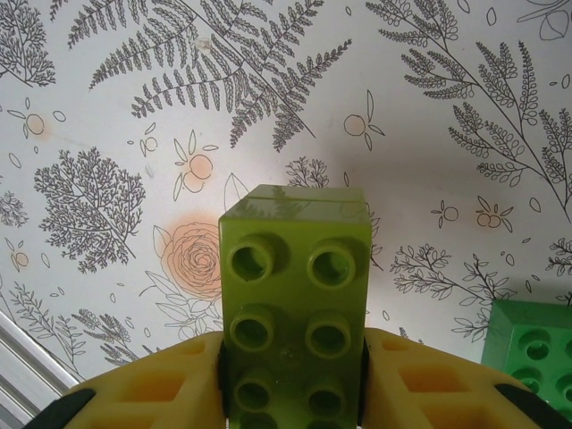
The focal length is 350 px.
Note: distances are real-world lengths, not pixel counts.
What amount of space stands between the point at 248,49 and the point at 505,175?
110 millimetres

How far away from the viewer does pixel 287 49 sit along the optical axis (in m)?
0.133

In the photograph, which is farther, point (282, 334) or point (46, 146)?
point (46, 146)

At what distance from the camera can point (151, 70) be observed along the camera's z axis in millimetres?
144

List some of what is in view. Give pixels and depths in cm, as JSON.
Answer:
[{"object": "flowered table", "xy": [107, 107], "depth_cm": 15.1}, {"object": "dark green brick", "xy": [536, 357], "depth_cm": 12.7}, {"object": "light green brick", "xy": [295, 295], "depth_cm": 7.6}]

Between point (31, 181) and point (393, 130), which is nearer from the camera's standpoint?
point (393, 130)

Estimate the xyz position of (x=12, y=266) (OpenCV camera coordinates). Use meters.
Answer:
(-0.147, 0.028, 0.183)

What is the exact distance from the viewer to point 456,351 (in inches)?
6.07

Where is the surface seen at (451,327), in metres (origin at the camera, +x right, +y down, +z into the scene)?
(0.071, 0.050, 0.152)

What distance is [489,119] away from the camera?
5.04 inches

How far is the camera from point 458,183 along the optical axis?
0.445ft

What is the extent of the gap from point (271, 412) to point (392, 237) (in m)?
0.087

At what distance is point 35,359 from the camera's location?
198 mm

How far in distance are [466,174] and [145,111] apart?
13.4 centimetres

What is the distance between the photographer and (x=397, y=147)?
13.6 cm

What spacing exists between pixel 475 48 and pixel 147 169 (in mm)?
139

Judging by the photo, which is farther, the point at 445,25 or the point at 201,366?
the point at 445,25

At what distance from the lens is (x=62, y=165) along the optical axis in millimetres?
162
